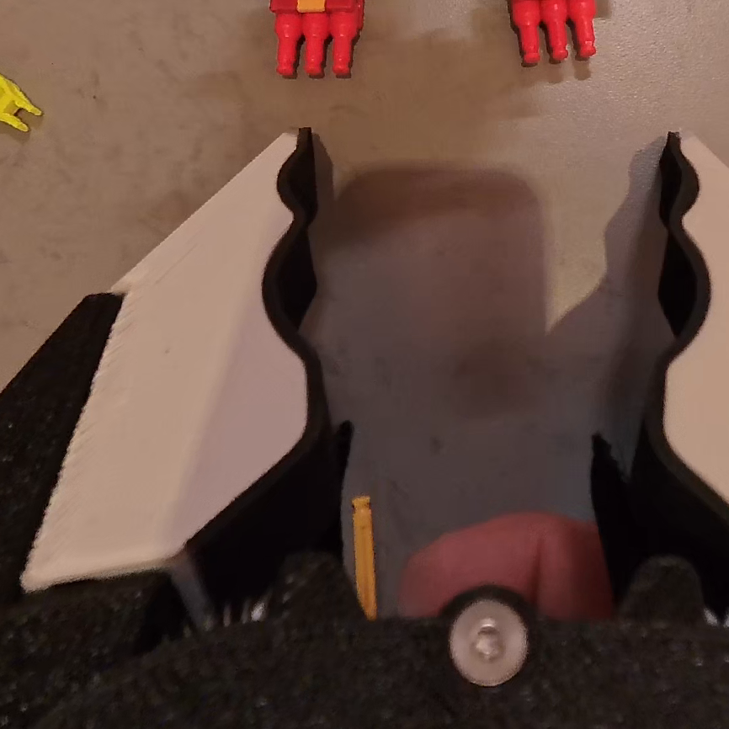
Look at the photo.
Prompt: please estimate depth for pixel x=29, y=54
Report lengths in inches.
Response: 6.6 in

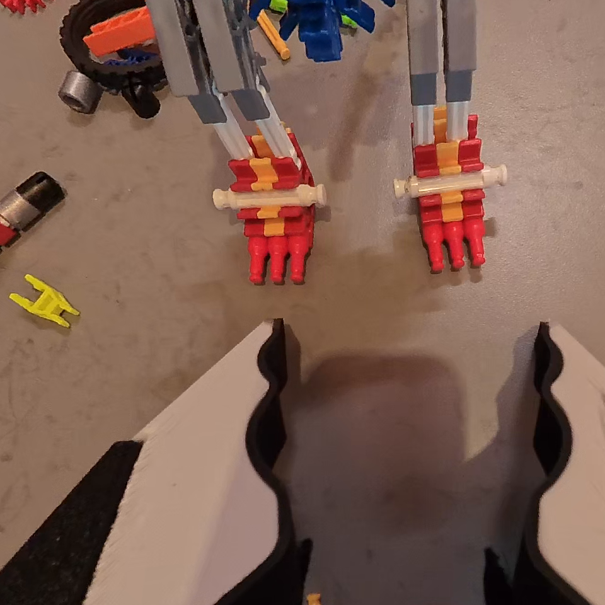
Prompt: please estimate depth for pixel x=128, y=92
Report lengths in inches.
Response: 7.8 in

